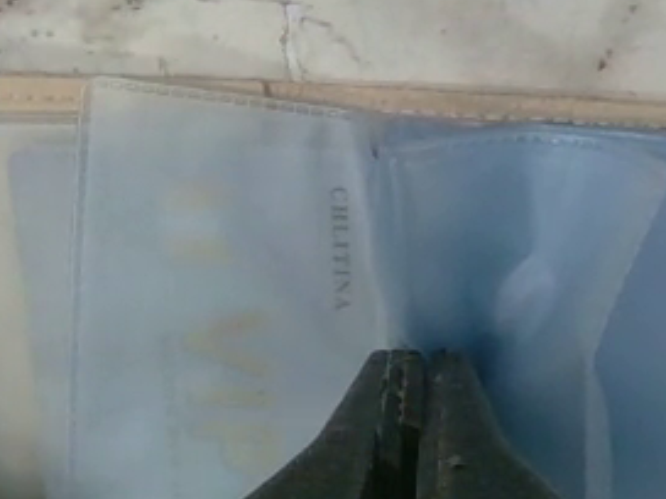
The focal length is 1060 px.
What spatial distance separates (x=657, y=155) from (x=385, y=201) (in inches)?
1.45

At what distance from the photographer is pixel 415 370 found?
0.438 feet

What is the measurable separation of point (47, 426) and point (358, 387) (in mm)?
66

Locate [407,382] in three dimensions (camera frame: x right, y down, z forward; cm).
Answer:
(0.9, 1.6, 12.8)

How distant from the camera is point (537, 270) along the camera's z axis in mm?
140

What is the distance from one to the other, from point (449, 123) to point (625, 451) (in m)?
0.05

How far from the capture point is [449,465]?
0.321 feet

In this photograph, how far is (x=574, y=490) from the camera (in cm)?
14.6

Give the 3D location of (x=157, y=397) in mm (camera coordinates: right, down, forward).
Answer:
(-26, 22, 165)

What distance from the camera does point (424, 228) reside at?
14.3 centimetres

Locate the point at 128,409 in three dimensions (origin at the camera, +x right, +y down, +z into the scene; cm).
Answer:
(-3.0, 2.4, 16.7)

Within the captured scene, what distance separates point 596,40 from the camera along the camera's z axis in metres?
0.13

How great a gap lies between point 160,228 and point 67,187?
0.01m

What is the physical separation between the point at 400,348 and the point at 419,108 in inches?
1.30

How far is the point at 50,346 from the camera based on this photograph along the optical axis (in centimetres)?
16.8

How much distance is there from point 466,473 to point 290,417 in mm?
66

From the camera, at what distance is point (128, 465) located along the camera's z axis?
17.0 cm

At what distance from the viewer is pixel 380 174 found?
14.4cm
